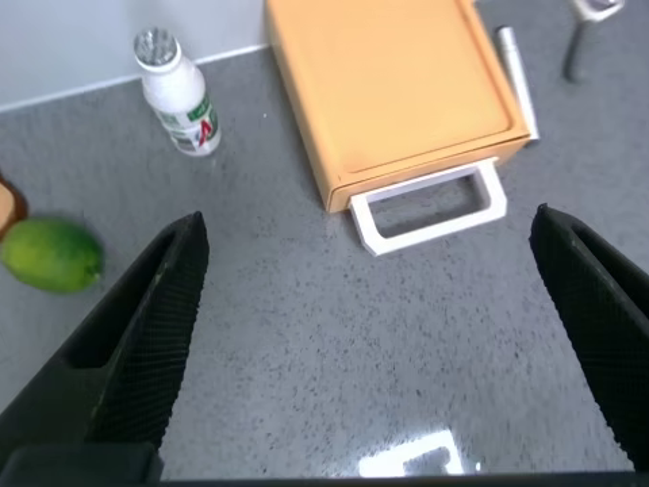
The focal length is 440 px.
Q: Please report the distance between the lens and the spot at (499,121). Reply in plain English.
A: It's about 40.0 cm away.
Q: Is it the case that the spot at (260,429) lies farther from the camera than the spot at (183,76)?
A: Yes
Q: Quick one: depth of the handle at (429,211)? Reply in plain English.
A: Roughly 45.4 cm from the viewpoint.
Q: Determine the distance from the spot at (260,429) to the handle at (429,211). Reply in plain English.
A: I get 26.9 cm.
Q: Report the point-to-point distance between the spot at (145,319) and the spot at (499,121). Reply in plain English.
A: About 39.5 cm, straight-line.
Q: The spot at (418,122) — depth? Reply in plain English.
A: About 39.5 cm from the camera.
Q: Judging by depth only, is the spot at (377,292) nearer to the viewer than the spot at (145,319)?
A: No
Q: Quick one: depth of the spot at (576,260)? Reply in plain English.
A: Roughly 9.4 cm.
